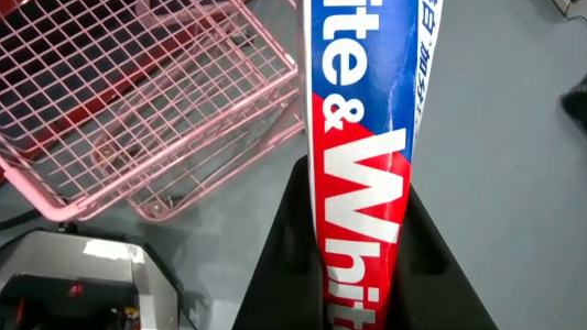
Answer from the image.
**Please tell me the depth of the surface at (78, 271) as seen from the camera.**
Roughly 0.820 metres from the viewpoint.

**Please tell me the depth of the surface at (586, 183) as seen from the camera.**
Roughly 1.400 metres from the viewpoint.

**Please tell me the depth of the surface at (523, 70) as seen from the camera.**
Roughly 1.412 metres from the viewpoint.

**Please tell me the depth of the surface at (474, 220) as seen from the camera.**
Roughly 1.277 metres from the viewpoint.

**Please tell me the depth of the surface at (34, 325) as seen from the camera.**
Roughly 0.821 metres from the viewpoint.

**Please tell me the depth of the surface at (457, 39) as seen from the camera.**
Roughly 1.374 metres from the viewpoint.

